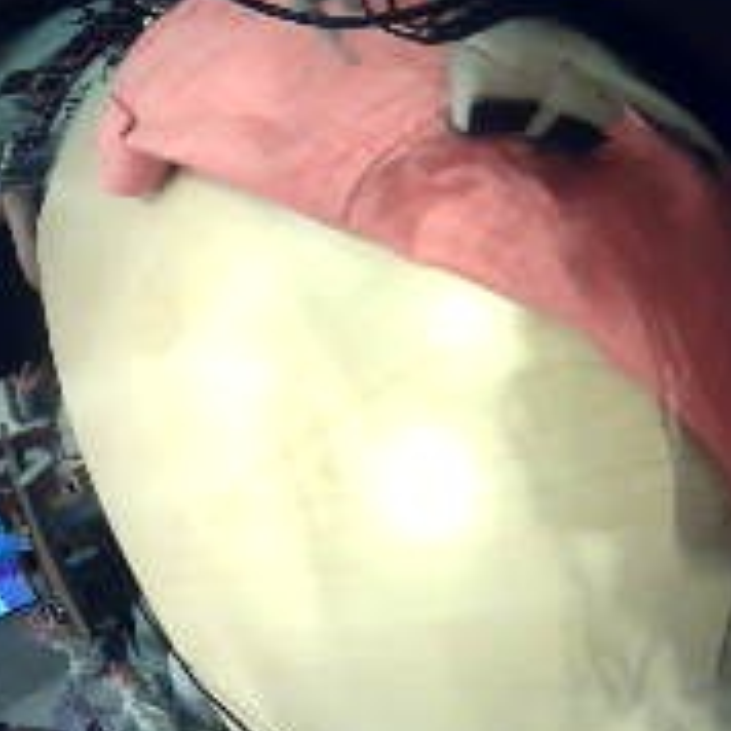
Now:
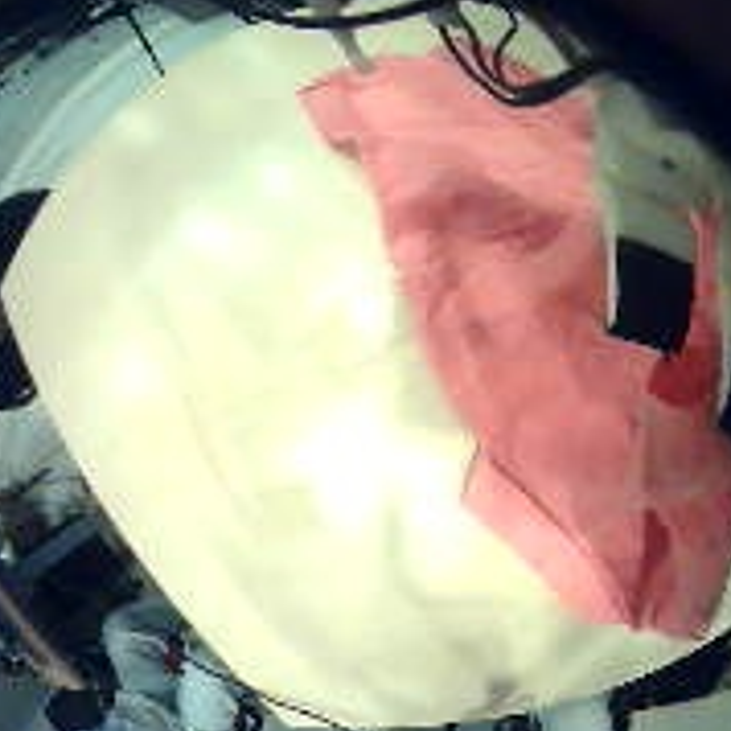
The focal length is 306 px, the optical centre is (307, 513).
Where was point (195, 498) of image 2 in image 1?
[97, 348]
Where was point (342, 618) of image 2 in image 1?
[227, 526]
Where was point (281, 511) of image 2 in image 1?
[145, 322]
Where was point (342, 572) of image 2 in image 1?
[209, 414]
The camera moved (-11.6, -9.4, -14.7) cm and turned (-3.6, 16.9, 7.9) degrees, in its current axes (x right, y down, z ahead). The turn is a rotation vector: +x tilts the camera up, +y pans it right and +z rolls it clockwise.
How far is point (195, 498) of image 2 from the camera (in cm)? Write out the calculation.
In image 1: (97, 348)
Lens distortion: too large to triangulate
Depth by eye ≈ 26.7 cm
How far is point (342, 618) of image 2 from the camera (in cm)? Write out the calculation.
In image 1: (227, 526)
Lens distortion: small
Corrected for the turn = (227, 526) rotated by (3.6, -16.9, -7.9) degrees = (121, 526)
Parallax in x = 121 − 342 = -221 px
Pixels from centre = 121 − 307 = -186 px
Depth = (focal length × move right − pixels from centre × move ahead) ÷ parallax = (306 × (-11.6) − (-186) × (-14.7)) ÷ (-221) = (-3549.6 − 2734.2) ÷ (-221) = -6283.8 ÷ (-221) = 28.4 cm
